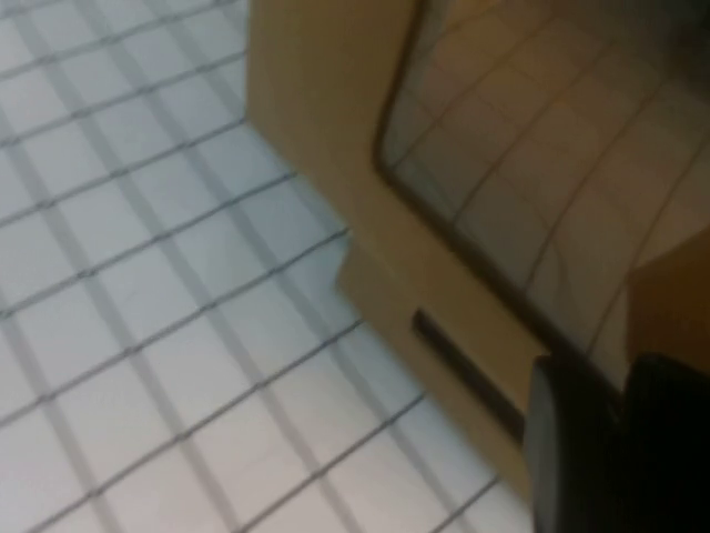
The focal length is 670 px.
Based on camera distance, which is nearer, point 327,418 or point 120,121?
point 327,418

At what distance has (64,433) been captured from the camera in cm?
30.1

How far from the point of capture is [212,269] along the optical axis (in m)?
0.359

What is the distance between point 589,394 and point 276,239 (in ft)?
0.949

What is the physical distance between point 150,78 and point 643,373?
1.285ft

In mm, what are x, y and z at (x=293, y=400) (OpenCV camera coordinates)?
(-25, 61, 323)

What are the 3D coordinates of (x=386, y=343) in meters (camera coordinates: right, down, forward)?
(0.020, 0.035, 0.335)

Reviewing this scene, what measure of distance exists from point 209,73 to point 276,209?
0.120 m

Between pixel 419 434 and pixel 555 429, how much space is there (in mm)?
235

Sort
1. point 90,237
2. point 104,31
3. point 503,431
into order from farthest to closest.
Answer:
1. point 104,31
2. point 90,237
3. point 503,431

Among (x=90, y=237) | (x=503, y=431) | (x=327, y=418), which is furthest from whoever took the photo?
(x=90, y=237)

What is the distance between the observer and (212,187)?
1.279 ft

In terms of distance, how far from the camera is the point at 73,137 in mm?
397

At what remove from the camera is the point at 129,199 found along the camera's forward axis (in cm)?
37.7

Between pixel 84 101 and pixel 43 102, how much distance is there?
0.92 inches

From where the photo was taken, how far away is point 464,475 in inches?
12.33

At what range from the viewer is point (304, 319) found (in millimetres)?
349

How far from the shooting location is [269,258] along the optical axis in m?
0.367

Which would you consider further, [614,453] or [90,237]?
[90,237]

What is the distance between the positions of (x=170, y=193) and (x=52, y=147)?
0.075 metres

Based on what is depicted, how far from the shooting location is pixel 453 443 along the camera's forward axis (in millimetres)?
321

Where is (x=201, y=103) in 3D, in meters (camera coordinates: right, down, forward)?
(-0.092, -0.108, 0.426)

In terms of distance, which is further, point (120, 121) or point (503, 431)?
point (120, 121)
